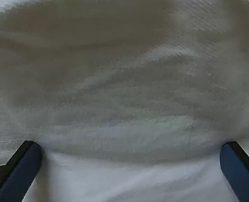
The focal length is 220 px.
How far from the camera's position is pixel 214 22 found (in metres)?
0.075

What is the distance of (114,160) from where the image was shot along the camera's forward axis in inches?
4.14

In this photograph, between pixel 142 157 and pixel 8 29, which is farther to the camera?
pixel 142 157

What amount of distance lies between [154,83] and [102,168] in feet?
0.169

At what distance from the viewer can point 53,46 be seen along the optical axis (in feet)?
0.271

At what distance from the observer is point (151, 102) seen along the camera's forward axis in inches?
3.67

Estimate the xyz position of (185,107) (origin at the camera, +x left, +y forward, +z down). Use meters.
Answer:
(-0.027, 0.094, 0.003)

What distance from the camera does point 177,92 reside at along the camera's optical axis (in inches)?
3.57

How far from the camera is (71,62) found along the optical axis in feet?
0.281

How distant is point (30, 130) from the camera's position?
3.98 inches

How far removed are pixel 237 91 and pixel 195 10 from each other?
0.043 metres

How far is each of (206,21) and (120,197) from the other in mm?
93

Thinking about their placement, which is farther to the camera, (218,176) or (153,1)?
(218,176)

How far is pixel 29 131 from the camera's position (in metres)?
0.102

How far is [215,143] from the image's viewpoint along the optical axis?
0.104 m

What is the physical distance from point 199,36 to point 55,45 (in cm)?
5.7

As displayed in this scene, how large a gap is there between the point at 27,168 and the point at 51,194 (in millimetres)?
27

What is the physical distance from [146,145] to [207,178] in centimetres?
4.1

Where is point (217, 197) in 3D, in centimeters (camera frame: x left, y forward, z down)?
(-5.2, 10.8, 5.6)

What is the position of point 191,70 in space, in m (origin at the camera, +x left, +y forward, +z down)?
(-0.027, 0.085, -0.012)

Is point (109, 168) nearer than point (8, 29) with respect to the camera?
No
